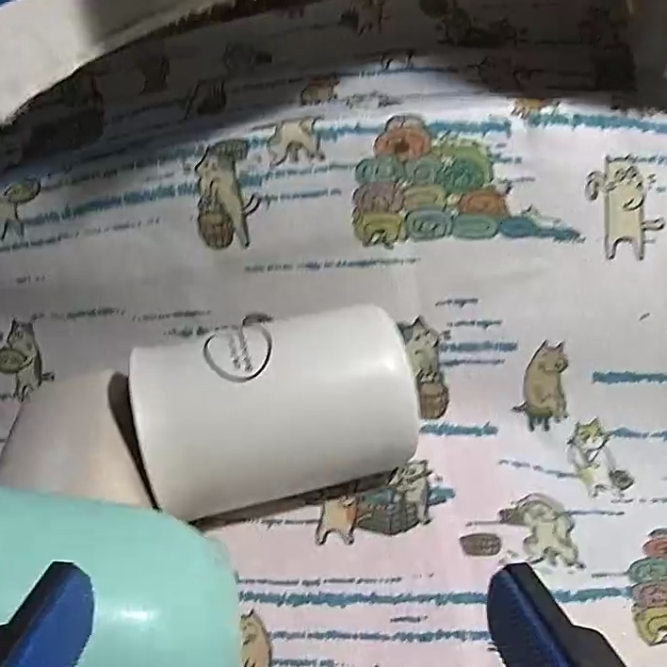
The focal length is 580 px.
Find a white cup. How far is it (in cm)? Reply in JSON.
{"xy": [246, 415], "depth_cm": 21.6}
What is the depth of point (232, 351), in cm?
22.5
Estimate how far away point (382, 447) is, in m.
0.232
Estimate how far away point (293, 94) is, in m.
0.302
